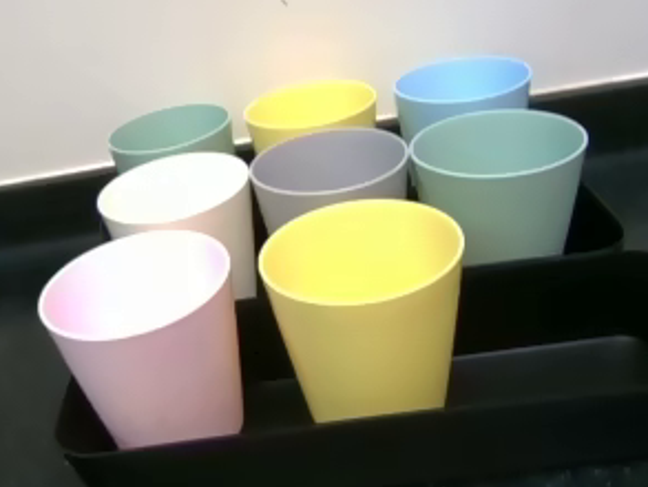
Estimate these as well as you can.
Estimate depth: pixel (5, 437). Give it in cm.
I'd say 34.3 cm.
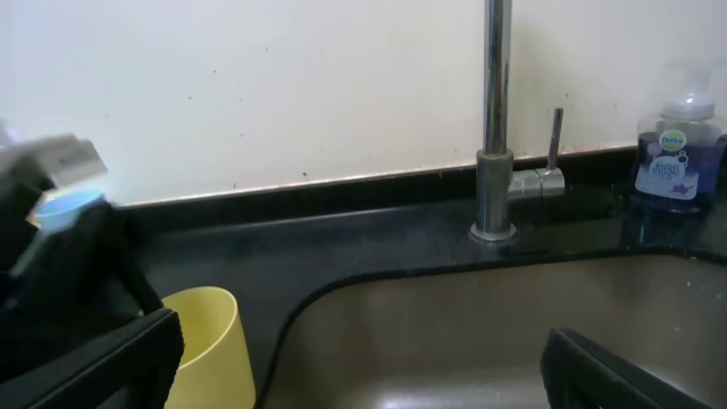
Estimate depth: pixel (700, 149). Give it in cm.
I'd say 38.3 cm.
